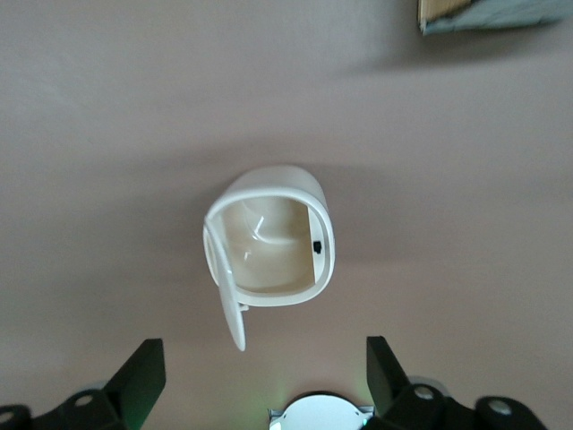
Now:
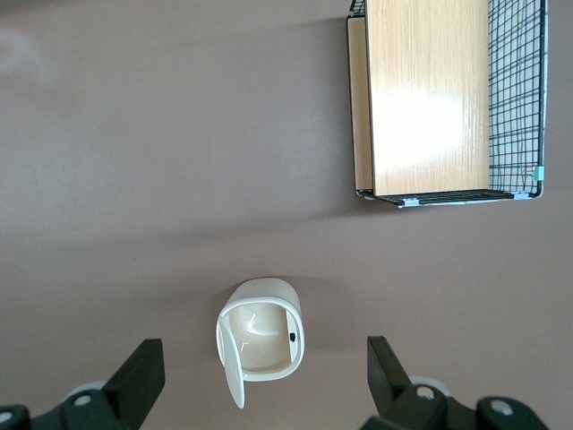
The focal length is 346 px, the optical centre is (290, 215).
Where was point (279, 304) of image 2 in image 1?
[298, 198]
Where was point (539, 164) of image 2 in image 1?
out of view
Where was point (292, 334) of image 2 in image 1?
[317, 243]
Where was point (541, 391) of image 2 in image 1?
out of view
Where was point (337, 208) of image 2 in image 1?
[387, 57]
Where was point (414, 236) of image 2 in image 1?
[503, 102]
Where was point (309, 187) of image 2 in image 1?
[343, 21]
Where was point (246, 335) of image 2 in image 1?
[251, 243]
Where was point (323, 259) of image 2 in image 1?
[361, 138]
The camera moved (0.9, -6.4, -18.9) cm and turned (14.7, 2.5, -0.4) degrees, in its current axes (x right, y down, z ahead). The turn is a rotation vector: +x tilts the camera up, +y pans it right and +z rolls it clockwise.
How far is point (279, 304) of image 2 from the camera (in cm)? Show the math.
In image 1: (298, 198)
Lens distortion: small
Corrected for the turn = (298, 198) rotated by (-14.7, -2.5, 0.4) degrees = (283, 288)
Disparity in y = 288 - 304 = -16 px
Pixels from centre = 288 - 215 = 73 px
Depth = (focal length * move down - pixels from centre * move ahead) / disparity = (346 * (-6.4) - 73 * (-18.9)) / (-16) = (-2214.4 - (-1379.7)) / (-16) = -834.7 / (-16) = 52.2 cm
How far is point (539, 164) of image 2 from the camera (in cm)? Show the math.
In image 1: out of view, so can't triangulate
Depth by eye: about 38.0 cm
